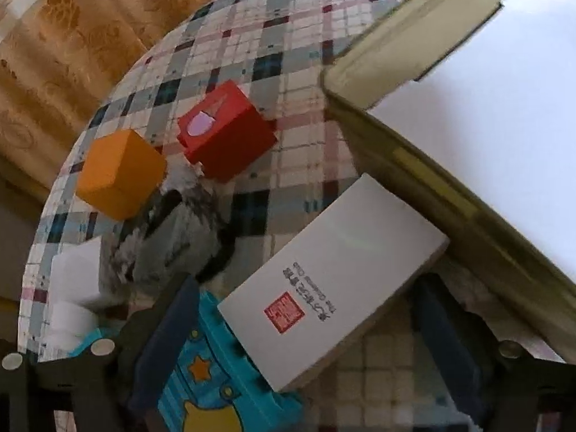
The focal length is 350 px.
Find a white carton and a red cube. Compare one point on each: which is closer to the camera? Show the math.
White carton: at (318, 294), depth ≈ 10.9 cm
Red cube: at (224, 132), depth ≈ 16.3 cm
Comparison: 10.9 < 16.3
Answer: white carton
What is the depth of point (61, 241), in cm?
20.4
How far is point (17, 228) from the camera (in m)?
1.011
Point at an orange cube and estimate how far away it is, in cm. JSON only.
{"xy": [121, 170], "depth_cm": 17.1}
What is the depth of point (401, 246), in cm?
10.9
